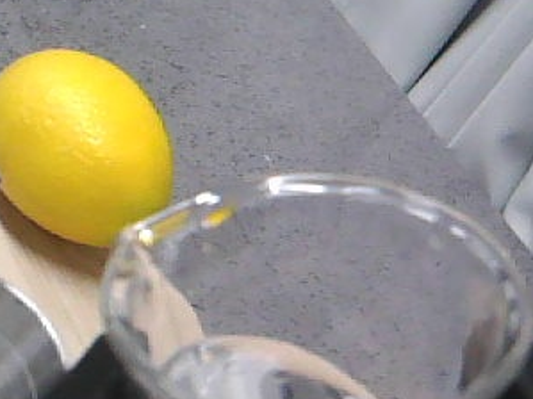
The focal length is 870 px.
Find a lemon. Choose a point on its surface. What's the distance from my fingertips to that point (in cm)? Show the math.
Where the fingertips would meet: pixel (320, 392), depth ≈ 11.7 cm
Lemon: pixel (72, 134), depth ≈ 31.1 cm
Ahead = object depth - fingertip depth = 31.1 - 11.7 = 19.4 cm
Right of the fingertips ≈ -8.7 cm
Down from the fingertips ≈ -3.9 cm
Straight-line distance = sqrt(ahead^2 + right^2 + down^2) = sqrt(19.4^2 + (-8.7)^2 + (-3.9)^2) = 21.6 cm
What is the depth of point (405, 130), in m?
0.634
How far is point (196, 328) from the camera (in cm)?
11.8
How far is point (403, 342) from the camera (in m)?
0.125
